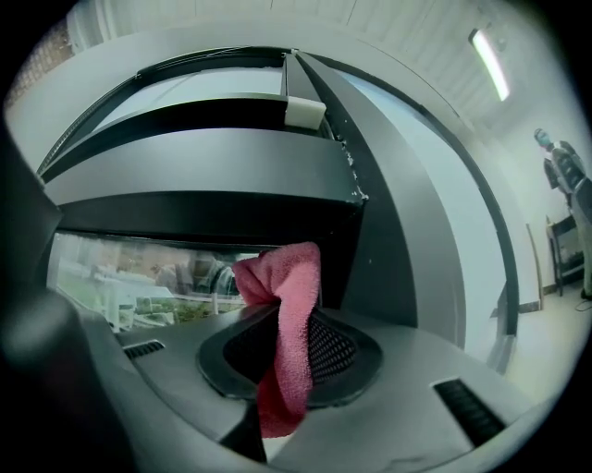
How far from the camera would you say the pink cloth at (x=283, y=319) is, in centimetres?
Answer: 9.1 centimetres
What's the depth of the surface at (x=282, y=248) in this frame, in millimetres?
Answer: 102 millimetres
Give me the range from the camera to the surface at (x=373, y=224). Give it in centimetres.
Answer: 6.6 centimetres
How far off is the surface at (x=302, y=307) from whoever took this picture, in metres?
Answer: 0.091 metres
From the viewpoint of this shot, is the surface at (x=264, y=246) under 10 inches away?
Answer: yep
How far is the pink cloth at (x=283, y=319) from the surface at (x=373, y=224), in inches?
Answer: 3.4 inches
